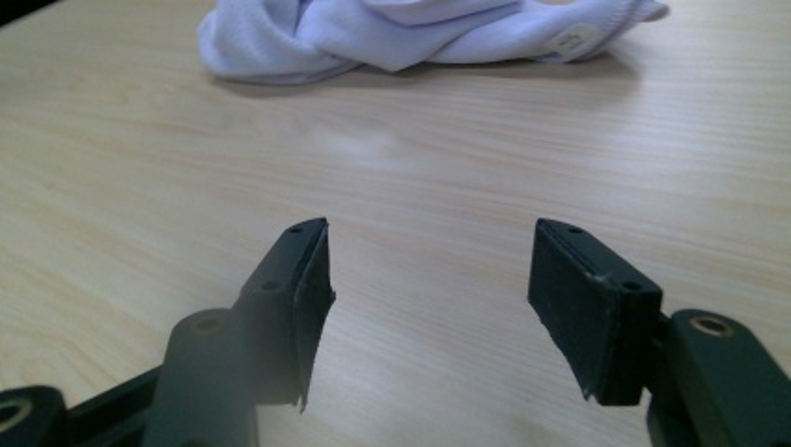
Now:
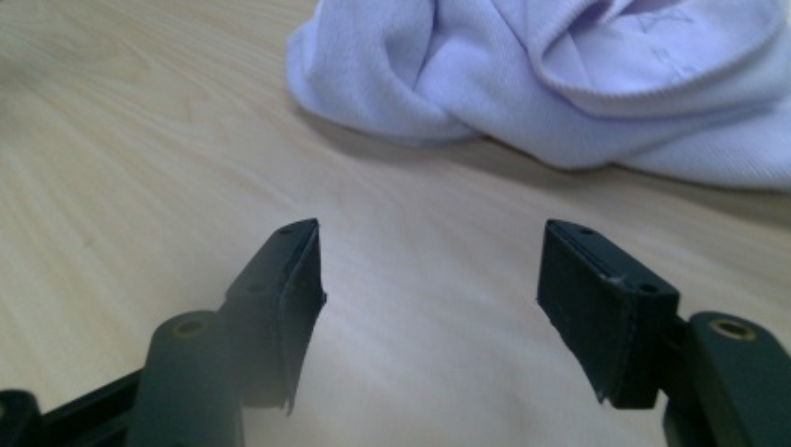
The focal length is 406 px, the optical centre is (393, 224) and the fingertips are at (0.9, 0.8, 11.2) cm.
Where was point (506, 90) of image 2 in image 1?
[349, 20]
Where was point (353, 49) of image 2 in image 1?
[244, 15]
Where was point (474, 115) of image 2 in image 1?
[333, 43]
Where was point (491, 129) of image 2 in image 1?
[346, 51]
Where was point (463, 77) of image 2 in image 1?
[321, 20]
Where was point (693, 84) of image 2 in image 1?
out of view
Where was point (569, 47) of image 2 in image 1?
out of view
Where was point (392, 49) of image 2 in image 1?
[271, 9]
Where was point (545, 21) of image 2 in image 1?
out of view
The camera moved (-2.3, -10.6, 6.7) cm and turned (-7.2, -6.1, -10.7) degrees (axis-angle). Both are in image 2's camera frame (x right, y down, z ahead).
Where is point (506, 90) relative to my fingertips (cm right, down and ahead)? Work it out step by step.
In image 1: (349, 20)
Lens distortion: small
Corrected for the turn = (349, 20) rotated by (7.2, 6.1, 10.7) degrees = (437, -49)
Shift in y = -49 - 90 = -139 px
Pixels from centre = -49 - 224 = -273 px
Depth = (focal length · move down - pixels from centre · move ahead) / shift = (406 · (-10.6) - (-273) · 6.7) / (-139) = (-4303.6 - (-1829.1)) / (-139) = -2474.5 / (-139) = 17.8 cm
Right of the camera = (x - centre x) · depth / focal length = (506 - 393) · 17.8 / 406 = 5.0 cm
Down from the camera = (y - centre y) · depth / focal length = (90 - 224) · 17.8 / 406 = -5.9 cm
Offset = (right, down, depth) - fingertips = (5.0, -5.9, 17.8) - (0.9, 0.8, 11.2) = (4.1, -6.7, 6.6) cm
Between the fingers? no
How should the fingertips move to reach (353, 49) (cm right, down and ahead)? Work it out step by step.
In image 1: (244, 15)
Lens distortion: small
Corrected for the turn = (244, 15) rotated by (7.2, 6.1, 10.7) degrees = (329, -69)
Shift in y = -69 - 49 = -118 px
Pixels from centre = -69 - 224 = -293 px
Depth = (focal length · move down - pixels from centre · move ahead) / shift = (406 · (-10.6) - (-293) · 6.7) / (-118) = (-4303.6 - (-1963.1)) / (-118) = -2340.5 / (-118) = 19.8 cm
Right of the camera = (x - centre x) · depth / focal length = (353 - 393) · 19.8 / 406 = -2.0 cm
Down from the camera = (y - centre y) · depth / focal length = (49 - 224) · 19.8 / 406 = -8.5 cm
Offset = (right, down, depth) - fingertips = (-2.0, -8.5, 19.8) - (0.9, 0.8, 11.2) = (-2.9, -9.3, 8.6) cm
Between the fingers? no
